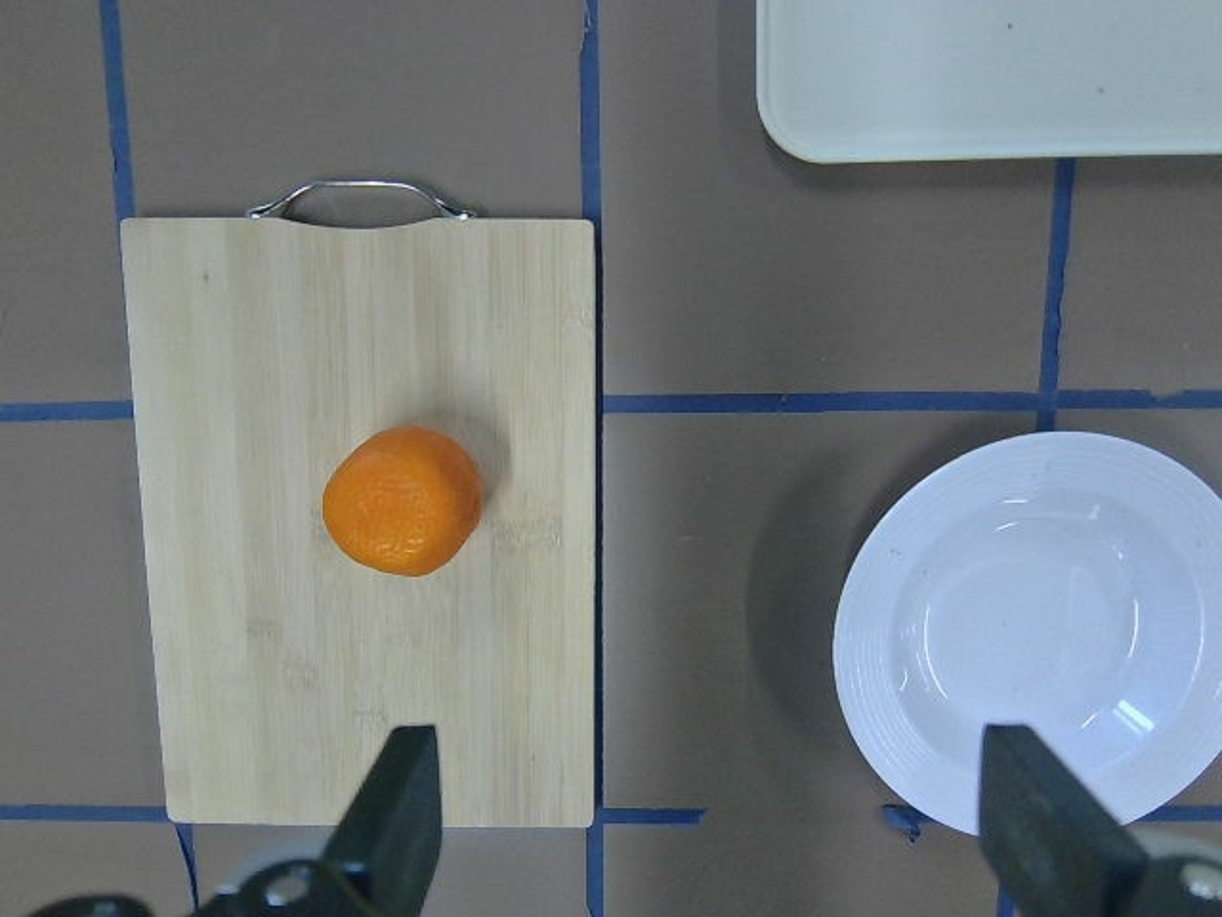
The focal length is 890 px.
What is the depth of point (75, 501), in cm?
48.9
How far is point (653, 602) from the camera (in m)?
0.494
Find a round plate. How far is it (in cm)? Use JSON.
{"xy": [1037, 587], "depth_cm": 48.4}
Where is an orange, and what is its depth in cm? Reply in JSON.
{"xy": [401, 501], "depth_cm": 40.7}
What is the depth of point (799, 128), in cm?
44.6
